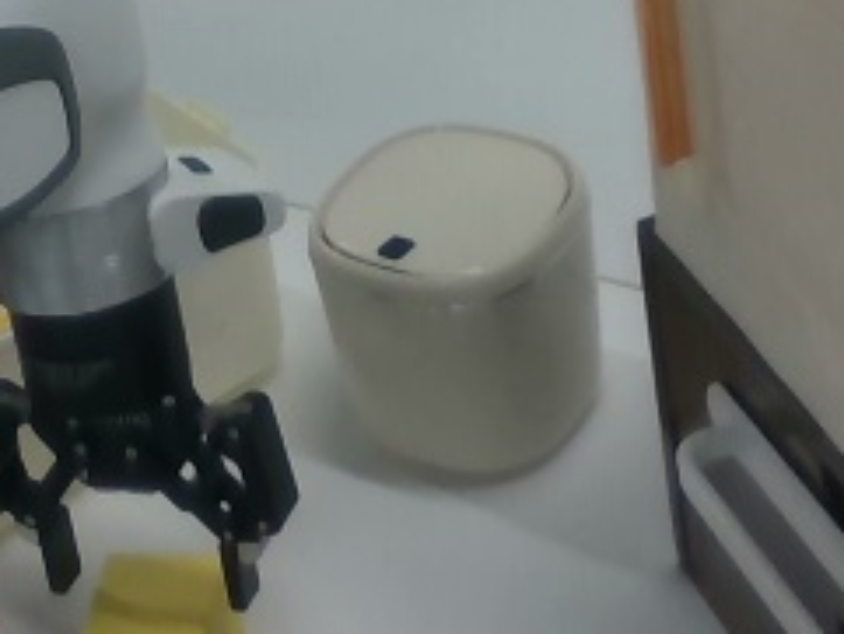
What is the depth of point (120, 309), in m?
0.903
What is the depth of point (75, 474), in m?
0.953
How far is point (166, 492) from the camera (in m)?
0.936
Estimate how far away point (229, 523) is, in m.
0.936
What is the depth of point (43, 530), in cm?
98.5
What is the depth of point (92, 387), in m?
0.903
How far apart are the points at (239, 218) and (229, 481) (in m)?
0.128
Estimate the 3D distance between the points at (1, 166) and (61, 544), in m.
0.266
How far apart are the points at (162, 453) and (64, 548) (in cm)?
9.5
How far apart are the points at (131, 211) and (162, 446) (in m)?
0.121
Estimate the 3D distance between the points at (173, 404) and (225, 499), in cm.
6.2
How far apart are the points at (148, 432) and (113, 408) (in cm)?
3.4
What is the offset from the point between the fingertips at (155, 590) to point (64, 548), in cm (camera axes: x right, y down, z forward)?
-4.3, -1.7, 1.2
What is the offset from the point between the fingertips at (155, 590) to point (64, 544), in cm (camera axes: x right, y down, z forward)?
-4.3, -1.9, 1.2
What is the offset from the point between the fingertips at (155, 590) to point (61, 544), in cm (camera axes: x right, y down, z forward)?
-4.4, -1.9, 0.9
